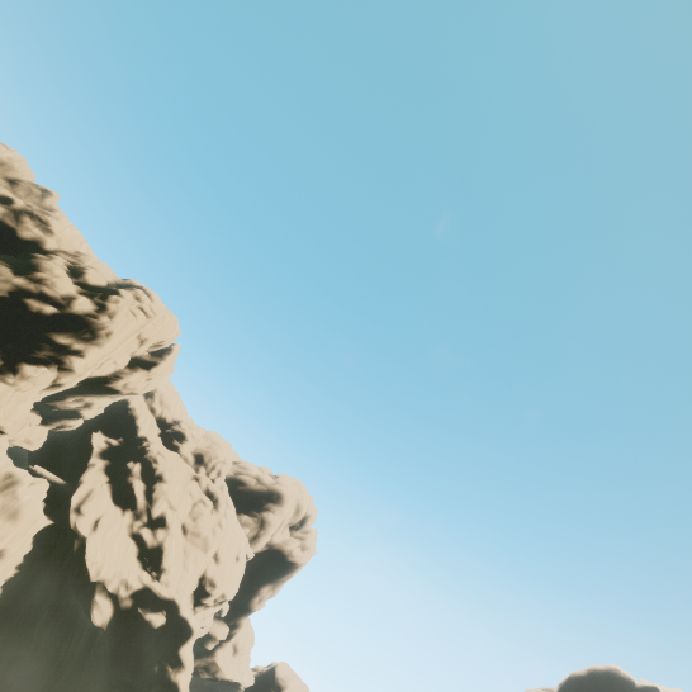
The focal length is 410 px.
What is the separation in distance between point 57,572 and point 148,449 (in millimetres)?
18772

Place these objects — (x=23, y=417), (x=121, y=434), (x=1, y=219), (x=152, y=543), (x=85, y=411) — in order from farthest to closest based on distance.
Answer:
(x=121, y=434)
(x=85, y=411)
(x=152, y=543)
(x=1, y=219)
(x=23, y=417)

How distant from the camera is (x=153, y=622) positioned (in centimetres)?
3678

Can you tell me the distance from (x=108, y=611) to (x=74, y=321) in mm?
26527

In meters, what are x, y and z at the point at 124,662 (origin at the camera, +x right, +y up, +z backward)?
(-19.77, -28.32, -35.24)

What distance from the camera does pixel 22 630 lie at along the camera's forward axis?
32515 mm

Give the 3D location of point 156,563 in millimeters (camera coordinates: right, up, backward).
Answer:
(-20422, -23481, -42730)

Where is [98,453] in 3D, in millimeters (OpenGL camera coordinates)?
(-31419, -13653, -50242)

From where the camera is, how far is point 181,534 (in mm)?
47890

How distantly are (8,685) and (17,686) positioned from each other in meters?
0.65

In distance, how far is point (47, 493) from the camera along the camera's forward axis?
41642 millimetres

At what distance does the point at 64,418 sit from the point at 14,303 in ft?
64.2

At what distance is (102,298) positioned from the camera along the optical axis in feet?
126

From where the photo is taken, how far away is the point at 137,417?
192 ft

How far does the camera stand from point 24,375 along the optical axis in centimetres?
3282

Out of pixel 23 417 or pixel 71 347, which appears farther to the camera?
pixel 71 347

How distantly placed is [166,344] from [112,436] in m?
18.9

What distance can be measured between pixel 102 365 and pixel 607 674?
89546mm

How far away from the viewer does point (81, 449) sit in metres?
50.8

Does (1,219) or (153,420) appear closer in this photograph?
(1,219)

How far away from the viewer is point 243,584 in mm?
77813

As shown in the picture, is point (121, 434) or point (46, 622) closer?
point (46, 622)

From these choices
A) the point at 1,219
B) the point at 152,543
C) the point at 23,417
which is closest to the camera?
the point at 23,417
